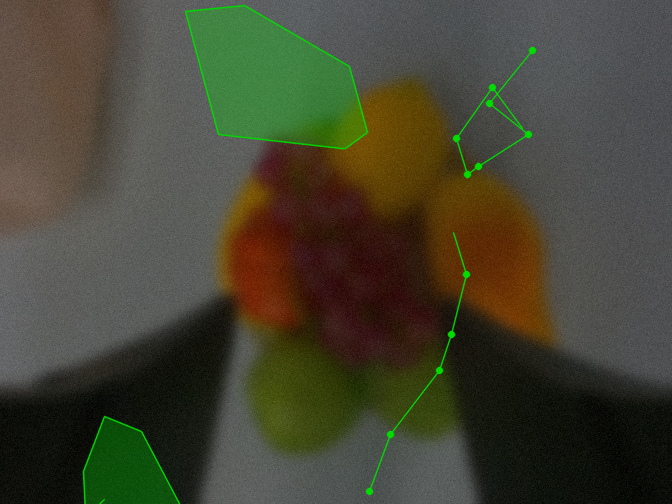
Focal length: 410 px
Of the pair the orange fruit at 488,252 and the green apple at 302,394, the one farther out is the green apple.
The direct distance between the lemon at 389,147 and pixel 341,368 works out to 13.1 cm.
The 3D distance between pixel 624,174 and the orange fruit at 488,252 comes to 10.6 cm.
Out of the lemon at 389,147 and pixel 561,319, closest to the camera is the lemon at 389,147.
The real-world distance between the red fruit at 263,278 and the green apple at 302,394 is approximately 7.2 cm.
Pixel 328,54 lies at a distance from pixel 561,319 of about 24.1 cm.
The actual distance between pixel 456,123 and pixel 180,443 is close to 24.4 cm.
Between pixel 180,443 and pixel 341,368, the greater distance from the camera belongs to pixel 341,368.
